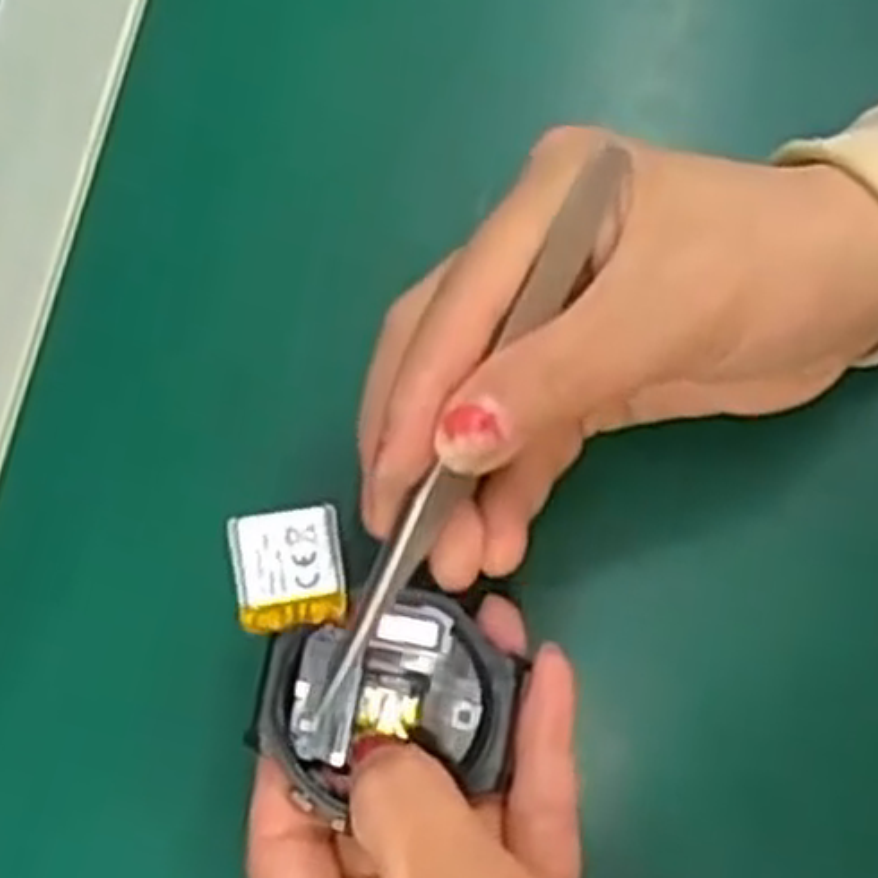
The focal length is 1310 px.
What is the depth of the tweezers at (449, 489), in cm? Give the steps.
Opposite edges: (619, 145), (324, 720)
True size parallel to the image plane ≈ 13.1 cm
Size in pixels = √((619 − 324)² + (720 − 145)²) = 646 px
Depth = focal length × true size ÷ size in pixels = 1310 × 13.1 ÷ 646 = 26.6 cm
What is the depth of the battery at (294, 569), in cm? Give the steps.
Opposite edges: (279, 510), (295, 627)
True size parallel to the image plane ≈ 2.4 cm
Size in pixels = √((295 − 279)² + (627 − 510)²) = 118 px
Depth = focal length × true size ÷ size in pixels = 1310 × 2.4 ÷ 118 = 26.6 cm
